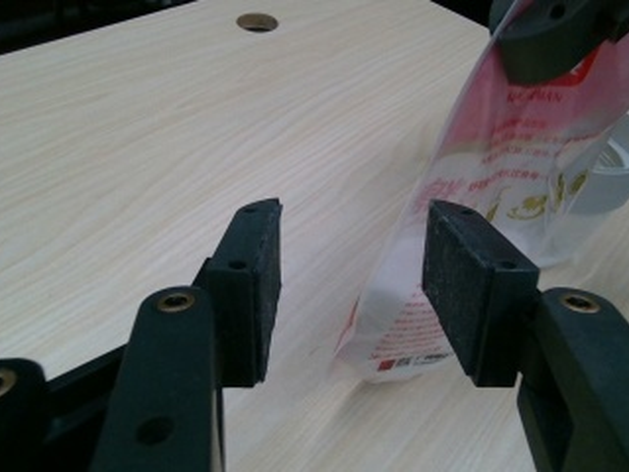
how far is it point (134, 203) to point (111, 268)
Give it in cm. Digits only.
5.7
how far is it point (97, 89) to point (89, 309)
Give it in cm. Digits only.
23.2
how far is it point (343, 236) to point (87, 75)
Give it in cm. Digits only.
29.5
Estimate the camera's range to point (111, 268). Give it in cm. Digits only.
28.0
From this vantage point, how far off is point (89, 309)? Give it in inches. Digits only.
10.3
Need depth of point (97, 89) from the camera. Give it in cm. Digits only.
39.4
